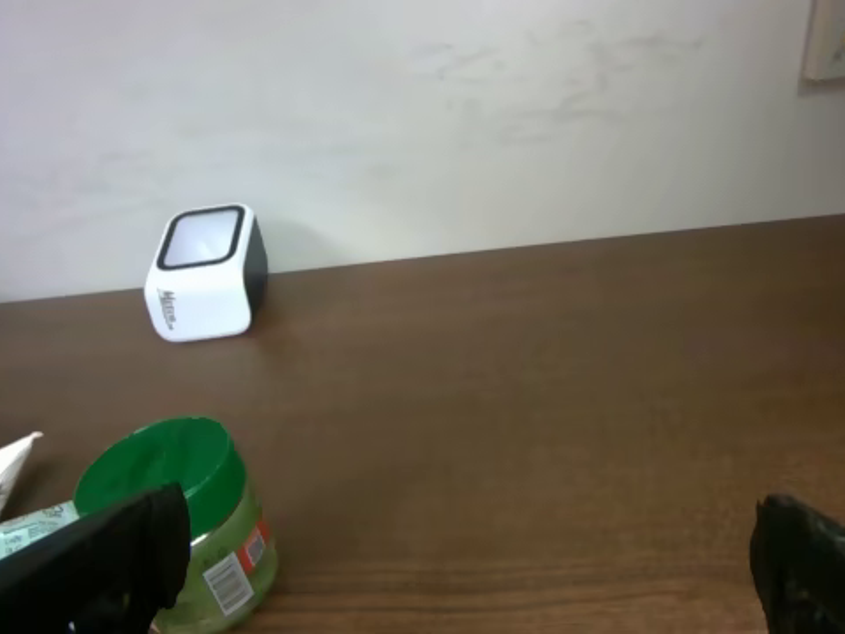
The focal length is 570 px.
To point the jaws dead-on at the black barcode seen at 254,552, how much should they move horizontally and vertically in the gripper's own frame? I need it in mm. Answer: Aligning the claw with the black barcode seen at 254,552 in the tool frame takes 92 mm left and 134 mm down.
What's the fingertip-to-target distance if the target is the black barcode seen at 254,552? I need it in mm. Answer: The black barcode seen at 254,552 is 201 mm away.
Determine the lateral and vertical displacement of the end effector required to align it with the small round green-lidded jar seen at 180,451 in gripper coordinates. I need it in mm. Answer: To line the gripper up with the small round green-lidded jar seen at 180,451 in its own frame, it should move 122 mm left and 89 mm down.
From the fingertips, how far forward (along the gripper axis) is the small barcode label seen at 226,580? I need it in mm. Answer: Looks like 105 mm.
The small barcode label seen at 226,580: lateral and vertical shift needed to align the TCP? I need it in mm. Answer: 100 mm left and 138 mm down should do it.
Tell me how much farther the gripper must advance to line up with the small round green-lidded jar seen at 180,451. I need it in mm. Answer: Still 131 mm.
